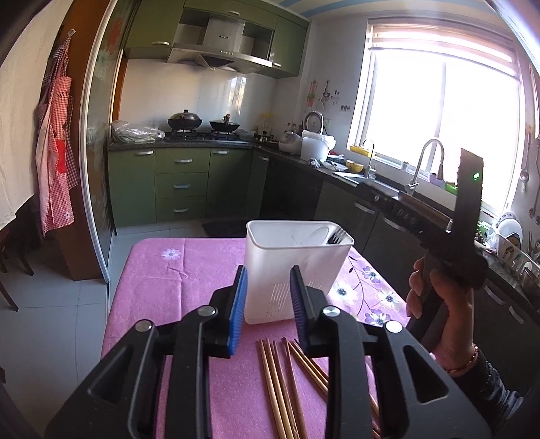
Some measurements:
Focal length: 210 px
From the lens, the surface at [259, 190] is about 180.4 cm away.
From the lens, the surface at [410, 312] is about 16.6 cm away.
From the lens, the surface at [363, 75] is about 132.9 cm away.
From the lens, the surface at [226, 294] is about 9.3 cm away.
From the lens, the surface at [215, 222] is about 200.5 cm away.
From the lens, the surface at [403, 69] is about 106.4 cm away.
